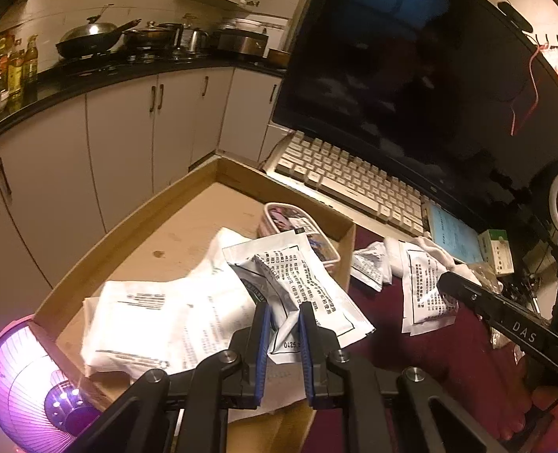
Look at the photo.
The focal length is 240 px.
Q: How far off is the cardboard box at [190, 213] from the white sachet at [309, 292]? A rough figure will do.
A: 0.20 m
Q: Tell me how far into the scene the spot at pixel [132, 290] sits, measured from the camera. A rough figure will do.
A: 0.15 m
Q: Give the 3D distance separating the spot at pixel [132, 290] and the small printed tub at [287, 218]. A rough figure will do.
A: 0.18 m
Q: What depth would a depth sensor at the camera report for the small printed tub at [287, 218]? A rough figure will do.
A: 0.28 m
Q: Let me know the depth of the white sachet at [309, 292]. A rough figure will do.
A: 0.13 m
